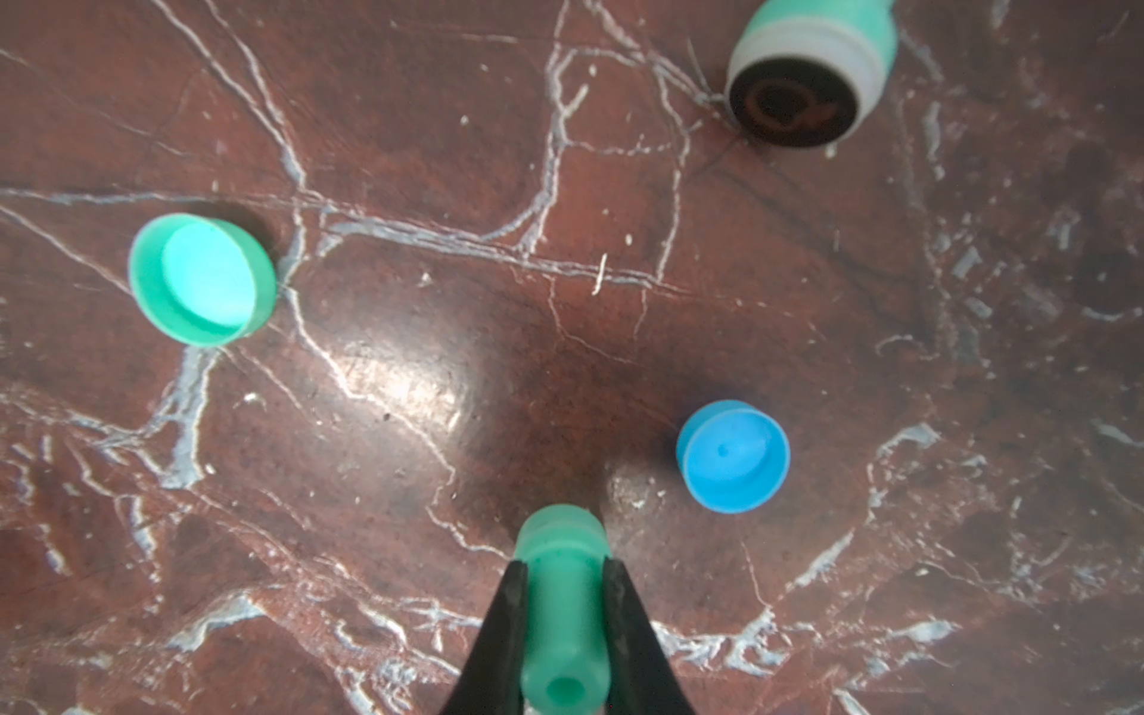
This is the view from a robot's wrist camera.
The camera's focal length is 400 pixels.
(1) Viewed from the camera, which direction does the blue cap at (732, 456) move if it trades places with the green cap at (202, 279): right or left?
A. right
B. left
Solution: B. left
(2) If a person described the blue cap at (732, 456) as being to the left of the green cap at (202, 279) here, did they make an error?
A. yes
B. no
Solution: A. yes
